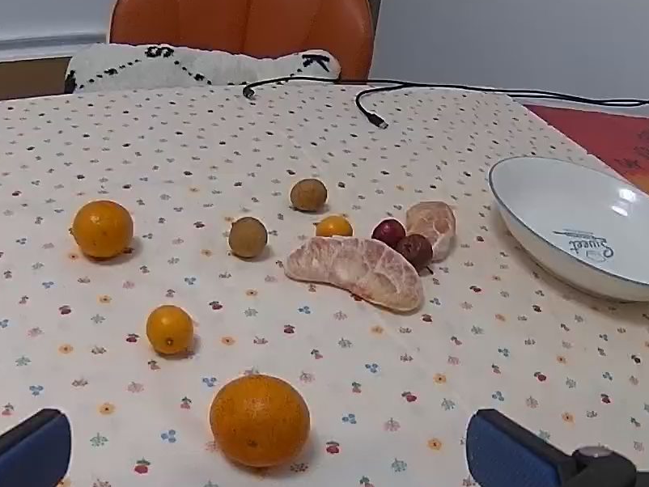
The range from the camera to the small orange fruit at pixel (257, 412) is 0.248 m.
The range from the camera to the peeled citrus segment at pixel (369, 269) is 0.380 m.
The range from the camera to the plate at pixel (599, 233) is 0.484 m.
